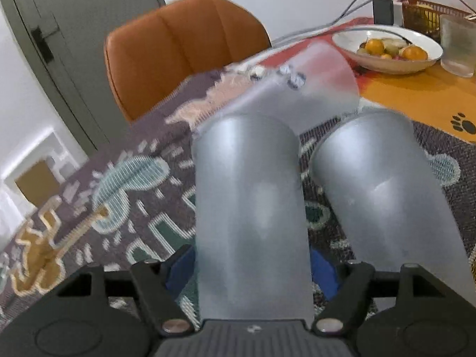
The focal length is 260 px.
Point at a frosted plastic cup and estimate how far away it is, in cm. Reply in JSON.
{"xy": [252, 238], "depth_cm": 12.3}
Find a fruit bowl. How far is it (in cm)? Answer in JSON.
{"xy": [348, 41], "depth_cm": 39.5}
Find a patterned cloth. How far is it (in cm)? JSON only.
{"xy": [125, 209], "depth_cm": 25.6}
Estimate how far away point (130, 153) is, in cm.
31.9
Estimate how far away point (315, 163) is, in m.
0.166
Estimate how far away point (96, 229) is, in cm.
24.5
